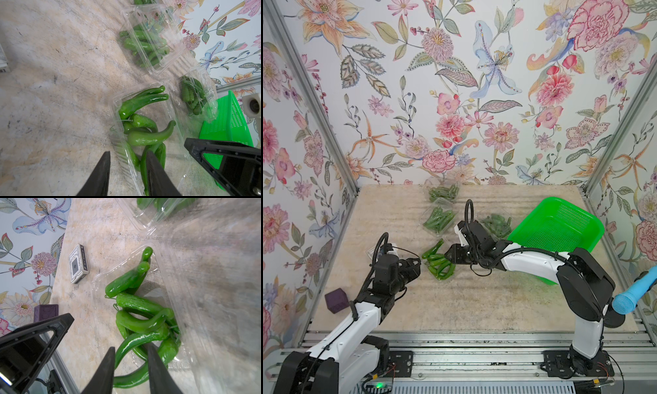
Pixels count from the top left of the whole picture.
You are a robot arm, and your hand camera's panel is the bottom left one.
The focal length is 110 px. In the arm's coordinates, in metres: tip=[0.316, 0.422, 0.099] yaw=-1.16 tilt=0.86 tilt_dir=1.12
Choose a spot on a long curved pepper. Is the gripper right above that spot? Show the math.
Long curved pepper: pixel (135, 339)
Where the gripper would land: (151, 344)
Error right in the picture ≈ -0.018 m
Error up in the picture ≈ 0.003 m
Picture right, in the arm's axes = (cos(yaw), sin(yaw)) = (cos(-1.16), sin(-1.16)) = (0.399, -0.917)
Picture up, in the arm's axes = (-sin(yaw), cos(yaw)) = (0.917, 0.399)
Move = error right × picture right + error up × picture up = -0.018 × (0.399, -0.917) + 0.003 × (0.917, 0.399) = (-0.004, 0.018) m
Goal = tip + move = (0.316, 0.422) + (-0.004, 0.018) = (0.312, 0.440) m
Distance to move = √((-0.004)² + 0.018²) = 0.018 m
Lined up (within 0.02 m)? 0.018 < 0.02, so yes
